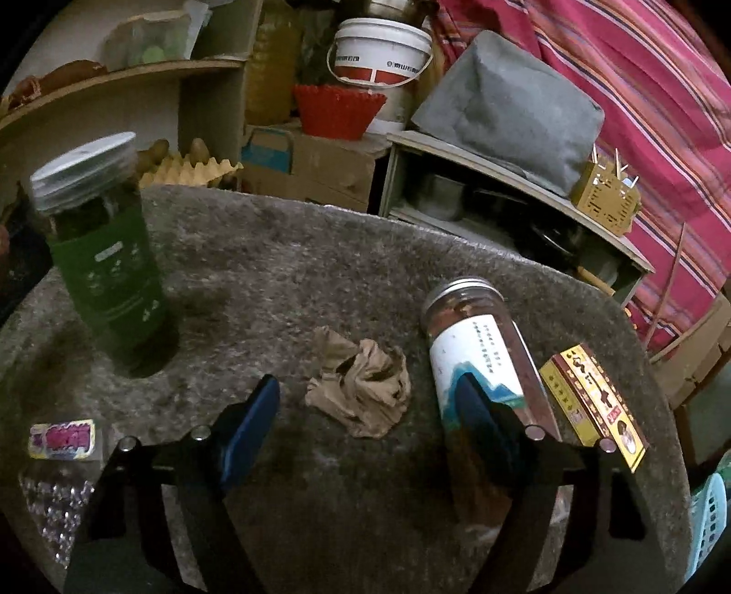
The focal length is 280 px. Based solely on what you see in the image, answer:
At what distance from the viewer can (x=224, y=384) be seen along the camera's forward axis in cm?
13.8

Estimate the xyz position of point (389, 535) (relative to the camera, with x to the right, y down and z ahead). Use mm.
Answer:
(10, 109, 96)

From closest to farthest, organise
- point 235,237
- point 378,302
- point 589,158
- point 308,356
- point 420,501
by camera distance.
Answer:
point 420,501
point 308,356
point 378,302
point 235,237
point 589,158

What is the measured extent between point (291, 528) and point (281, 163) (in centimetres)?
63.9

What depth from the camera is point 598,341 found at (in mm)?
225

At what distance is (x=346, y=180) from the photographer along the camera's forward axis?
1.723 ft

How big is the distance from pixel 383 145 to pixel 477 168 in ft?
0.721

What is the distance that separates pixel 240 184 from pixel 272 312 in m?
0.568

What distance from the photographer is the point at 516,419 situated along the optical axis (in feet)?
0.260

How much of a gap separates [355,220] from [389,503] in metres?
0.246

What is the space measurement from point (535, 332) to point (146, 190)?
492 mm

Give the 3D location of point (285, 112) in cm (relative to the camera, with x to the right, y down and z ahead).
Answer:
(-23.8, -54.8, 66.7)

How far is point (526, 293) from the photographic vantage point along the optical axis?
258 mm

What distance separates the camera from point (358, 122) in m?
0.558

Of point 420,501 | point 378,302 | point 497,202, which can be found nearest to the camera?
point 420,501

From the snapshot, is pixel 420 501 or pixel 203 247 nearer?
pixel 420 501

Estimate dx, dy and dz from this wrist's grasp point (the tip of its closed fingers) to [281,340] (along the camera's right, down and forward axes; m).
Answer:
(-0.054, -0.011, 0.040)

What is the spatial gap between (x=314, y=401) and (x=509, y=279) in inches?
9.11

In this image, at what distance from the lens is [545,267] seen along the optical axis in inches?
12.02

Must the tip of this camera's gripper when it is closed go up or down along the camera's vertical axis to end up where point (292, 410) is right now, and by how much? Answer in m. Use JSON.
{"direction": "down", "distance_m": 0.022}

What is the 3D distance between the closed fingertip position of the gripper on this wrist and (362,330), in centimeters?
6.1

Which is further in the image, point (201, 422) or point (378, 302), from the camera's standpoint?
point (378, 302)

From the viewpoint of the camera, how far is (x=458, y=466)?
0.351 ft

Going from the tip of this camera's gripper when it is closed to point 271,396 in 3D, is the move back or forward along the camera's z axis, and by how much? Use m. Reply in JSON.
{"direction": "back", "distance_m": 0.029}

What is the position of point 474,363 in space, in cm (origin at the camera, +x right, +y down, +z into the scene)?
(5.1, 3.0, 12.4)

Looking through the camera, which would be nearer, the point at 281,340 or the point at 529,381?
the point at 529,381

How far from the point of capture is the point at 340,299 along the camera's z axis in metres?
0.204
